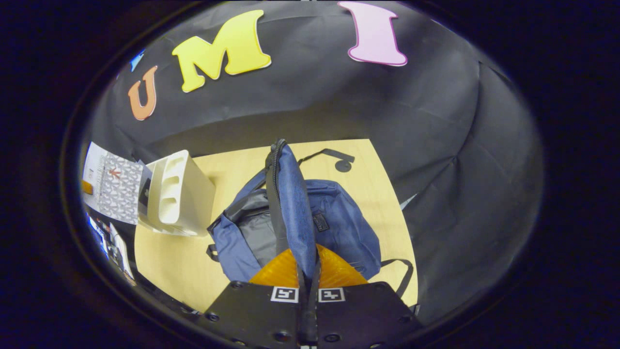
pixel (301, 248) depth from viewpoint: 11 cm.
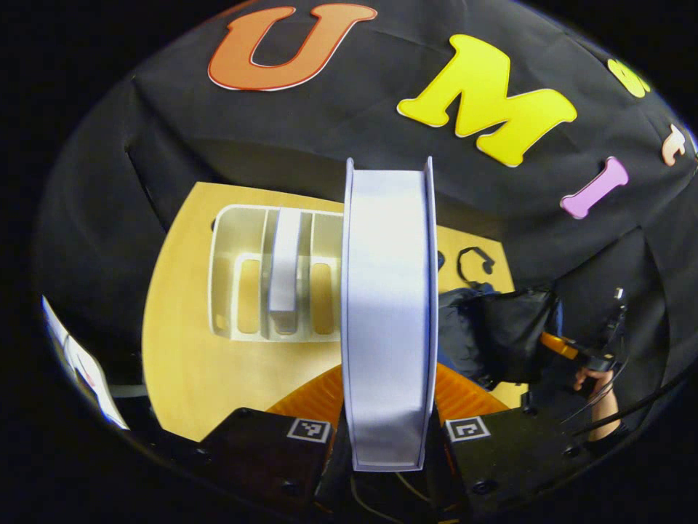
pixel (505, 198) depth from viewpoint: 52 cm.
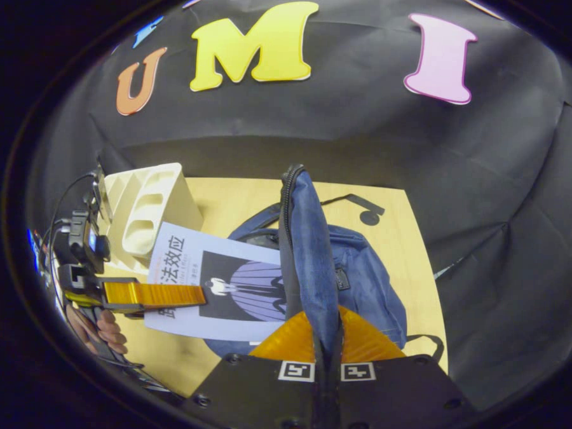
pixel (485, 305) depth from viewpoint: 46 cm.
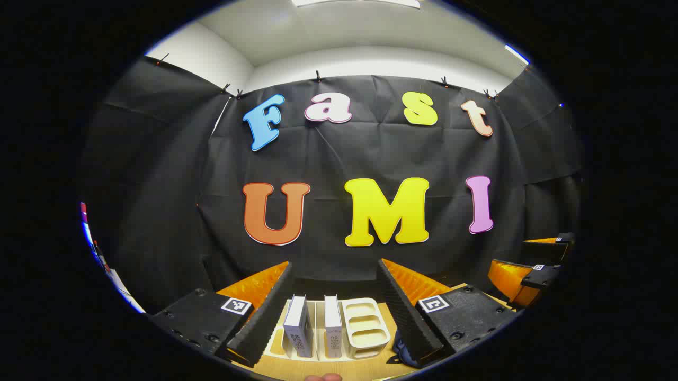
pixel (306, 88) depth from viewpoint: 76 cm.
